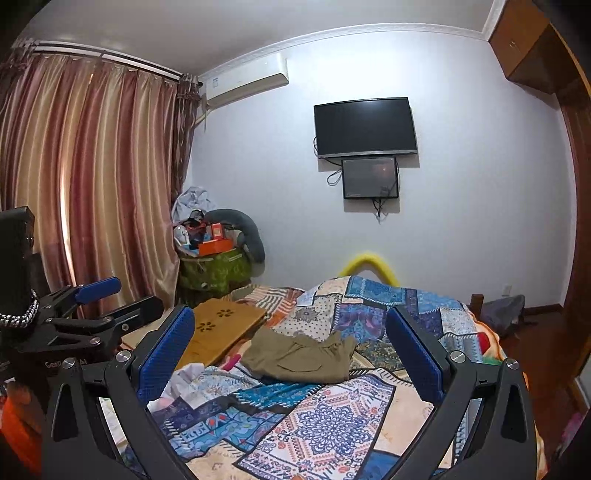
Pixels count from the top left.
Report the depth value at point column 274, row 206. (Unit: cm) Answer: Approx. 184.6 cm.
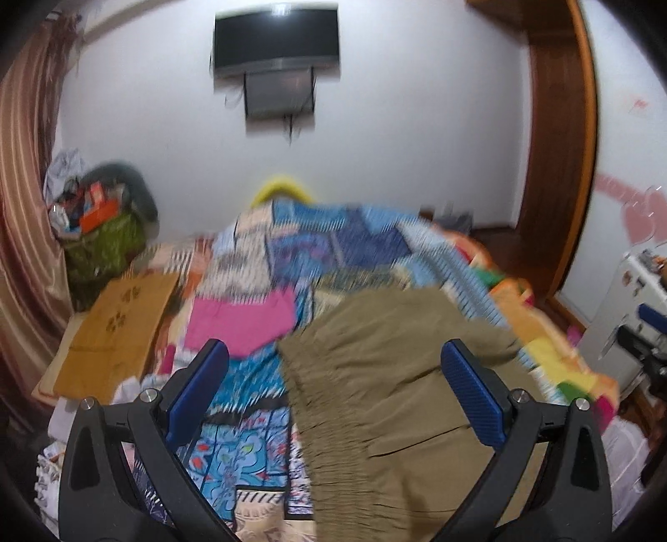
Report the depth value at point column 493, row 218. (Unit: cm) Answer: Approx. 201.9 cm.
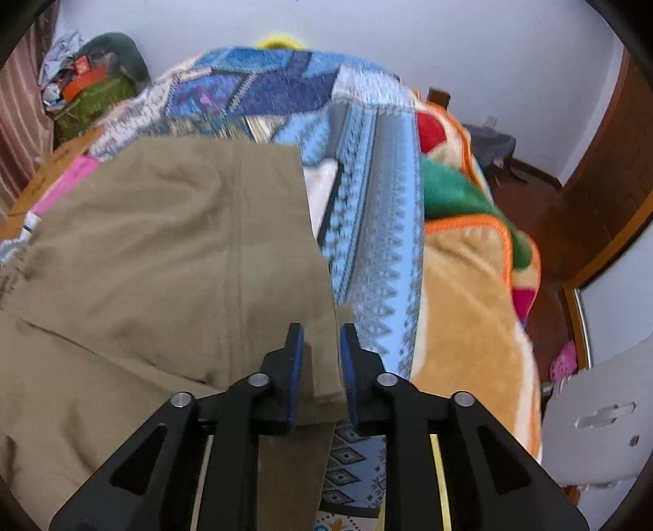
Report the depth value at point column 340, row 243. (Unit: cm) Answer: Approx. 20.1 cm.
